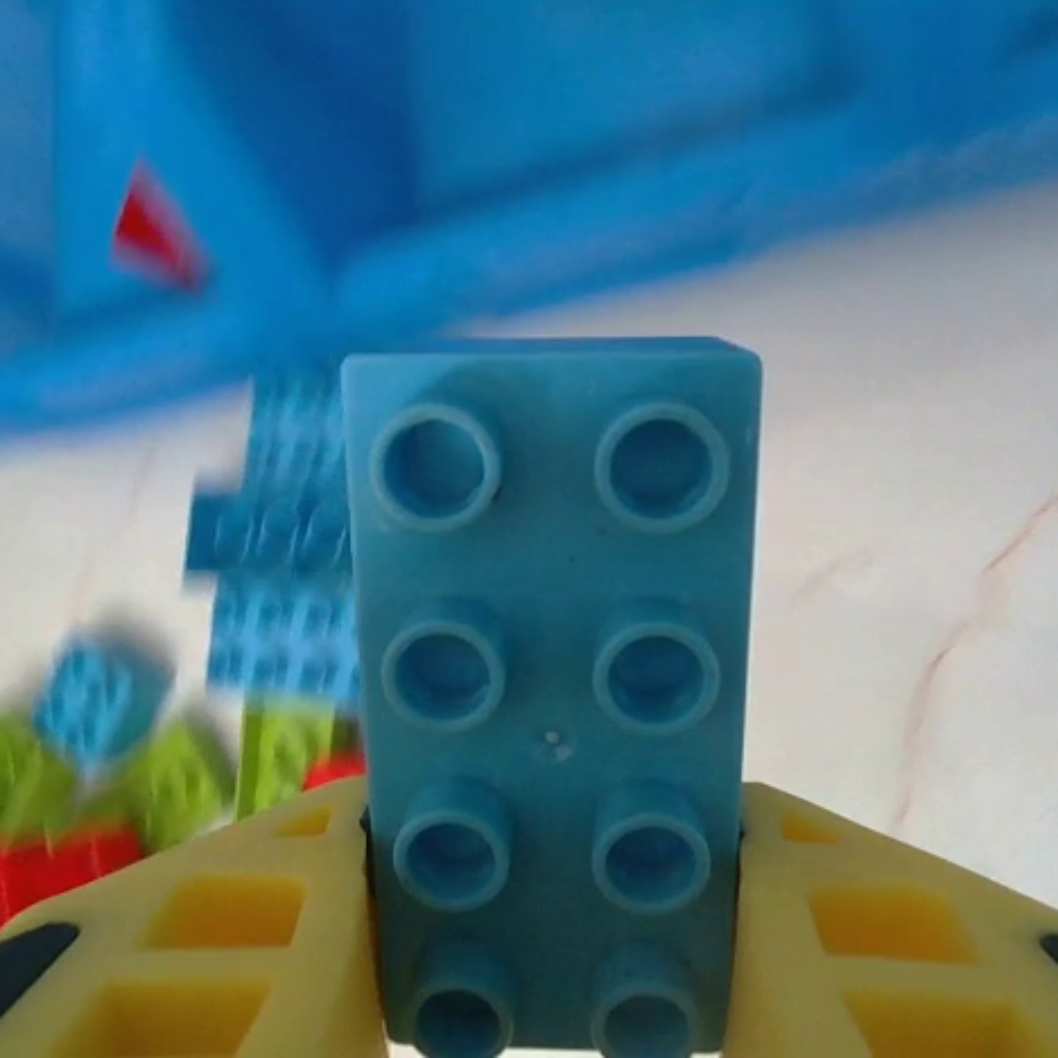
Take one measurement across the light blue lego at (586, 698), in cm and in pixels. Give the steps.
Physical size ≈ 3.1 cm
Opposite edges: (362, 698), (742, 698)
Apparent size = 742 - 362 = 380 px
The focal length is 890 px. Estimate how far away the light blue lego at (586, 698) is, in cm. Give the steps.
Distance = focal length · physical size / apparent size = 890 · 3.1 / 380 = 7.3 cm
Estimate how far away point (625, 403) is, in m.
0.067
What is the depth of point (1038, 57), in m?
0.169
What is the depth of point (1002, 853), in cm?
20.4
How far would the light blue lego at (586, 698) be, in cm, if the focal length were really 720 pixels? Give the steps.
Distance = focal length · physical size / apparent size = 720 · 3.1 / 380 = 5.9 cm
